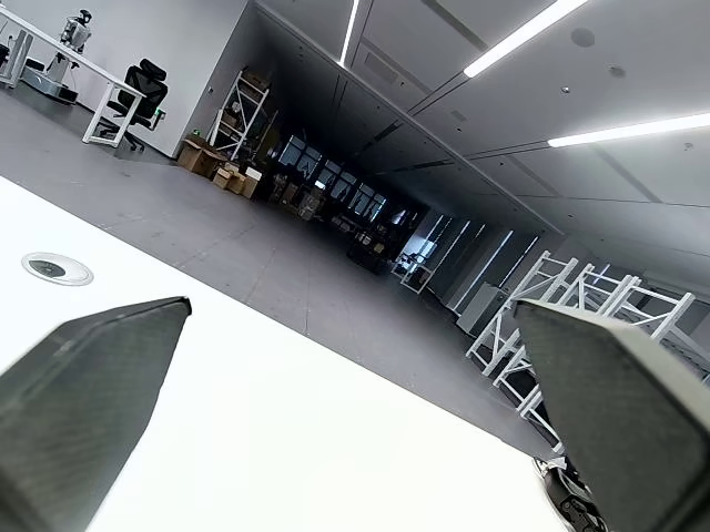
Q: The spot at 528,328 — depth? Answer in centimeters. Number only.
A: 9
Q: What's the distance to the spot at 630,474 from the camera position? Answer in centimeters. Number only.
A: 6
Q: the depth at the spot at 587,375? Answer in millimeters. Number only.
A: 66
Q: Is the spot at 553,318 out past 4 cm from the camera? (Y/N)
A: Y
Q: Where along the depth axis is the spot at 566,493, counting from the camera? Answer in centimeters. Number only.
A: 52
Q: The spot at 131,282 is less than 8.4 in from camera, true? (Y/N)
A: N
